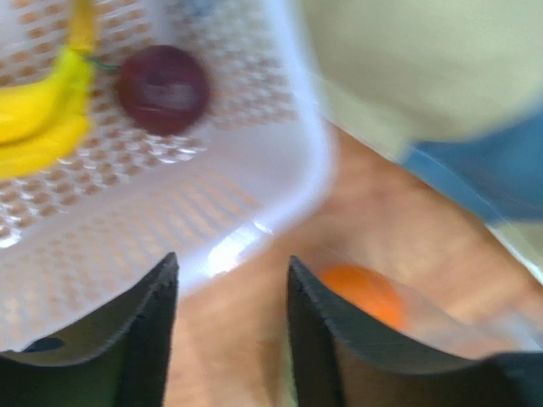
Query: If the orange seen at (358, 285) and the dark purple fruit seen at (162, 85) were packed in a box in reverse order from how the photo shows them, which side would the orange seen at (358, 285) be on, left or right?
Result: left
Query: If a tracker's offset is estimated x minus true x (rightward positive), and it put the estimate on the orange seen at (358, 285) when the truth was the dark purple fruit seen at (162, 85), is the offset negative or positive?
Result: positive
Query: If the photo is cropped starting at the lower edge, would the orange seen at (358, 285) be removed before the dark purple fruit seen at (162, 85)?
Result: yes
